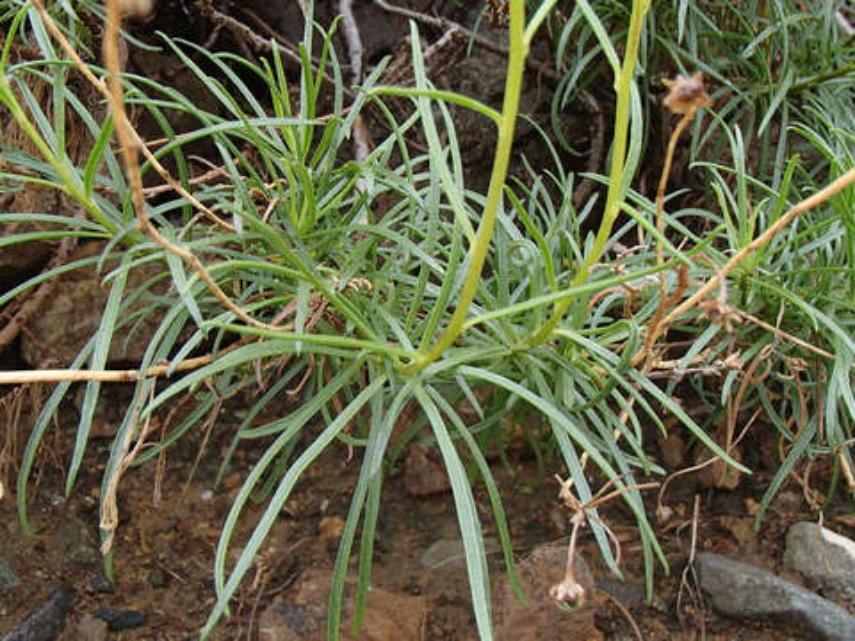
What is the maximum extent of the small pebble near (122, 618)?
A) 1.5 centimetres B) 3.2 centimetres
A)
